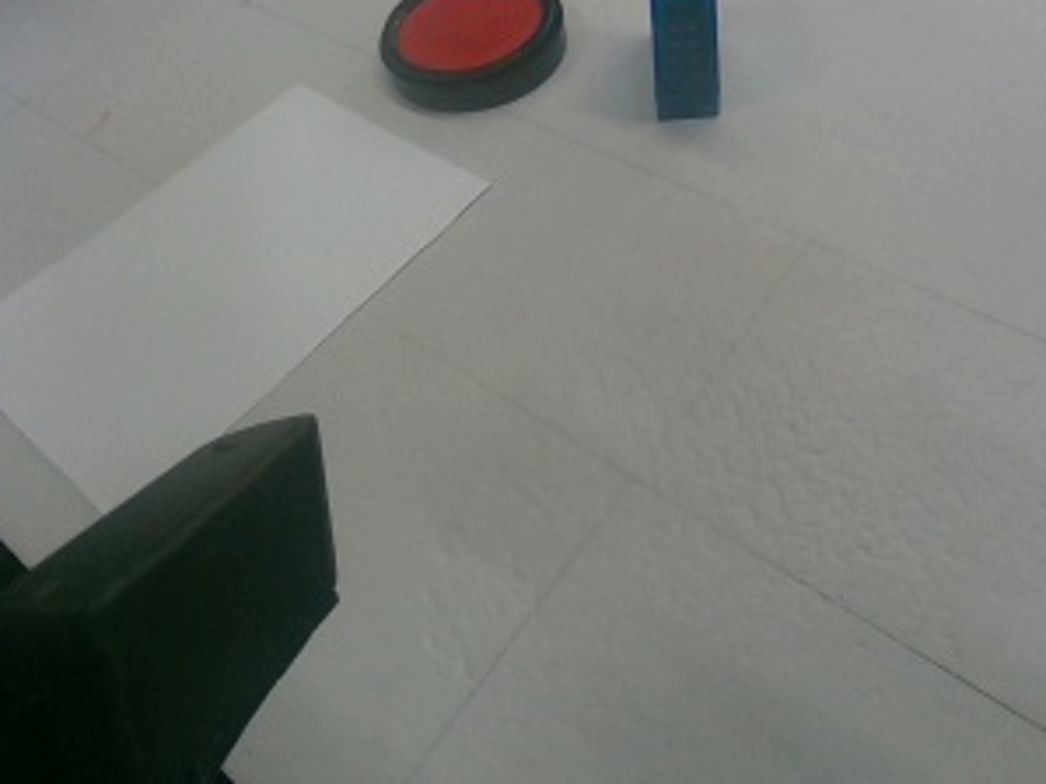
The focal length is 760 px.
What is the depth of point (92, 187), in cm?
27.6
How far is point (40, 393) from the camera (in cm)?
22.9
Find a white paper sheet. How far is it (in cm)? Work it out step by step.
Position in the image: (127, 351)
Edges: (23, 429), (412, 148)
Apparent span = √((412 - 23)² + (429 - 148)²) = 480 px
Real span ≈ 14.7 cm
Distance from the camera = focal length × real span / apparent span = 760 × 14.7 / 480 = 23.3 cm
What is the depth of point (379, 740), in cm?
16.9
